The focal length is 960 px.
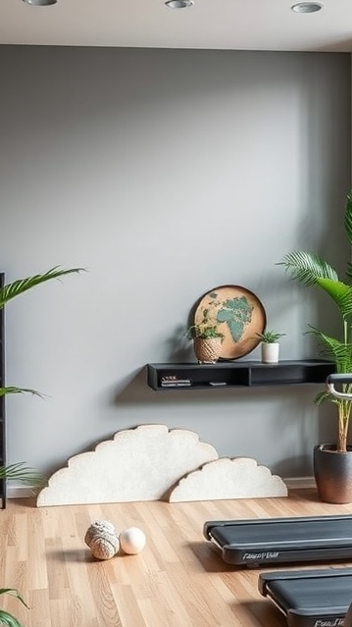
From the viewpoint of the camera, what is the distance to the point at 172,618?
12.9 feet

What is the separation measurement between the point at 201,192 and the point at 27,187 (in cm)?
112

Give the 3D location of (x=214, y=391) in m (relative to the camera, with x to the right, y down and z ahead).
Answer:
(0.26, 0.52, 6.36)

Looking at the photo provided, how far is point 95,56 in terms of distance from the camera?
621 cm

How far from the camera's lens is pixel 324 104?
6.46m

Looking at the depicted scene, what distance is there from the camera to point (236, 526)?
5004 millimetres

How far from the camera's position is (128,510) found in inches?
232

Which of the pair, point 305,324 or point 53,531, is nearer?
point 53,531

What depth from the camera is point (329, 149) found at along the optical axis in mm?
6482

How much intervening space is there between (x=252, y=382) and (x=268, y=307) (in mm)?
554

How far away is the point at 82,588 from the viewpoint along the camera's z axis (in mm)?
4330

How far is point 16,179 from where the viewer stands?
6.14 meters

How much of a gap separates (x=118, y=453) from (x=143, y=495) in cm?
31

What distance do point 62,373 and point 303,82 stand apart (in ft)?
8.24

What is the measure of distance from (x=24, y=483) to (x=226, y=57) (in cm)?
308

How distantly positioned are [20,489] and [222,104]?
2.84 meters

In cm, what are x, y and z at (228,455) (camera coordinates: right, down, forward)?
(36, 95, 638)

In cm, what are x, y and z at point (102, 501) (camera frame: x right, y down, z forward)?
(-47, 120, 610)

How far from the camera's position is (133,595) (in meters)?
4.24
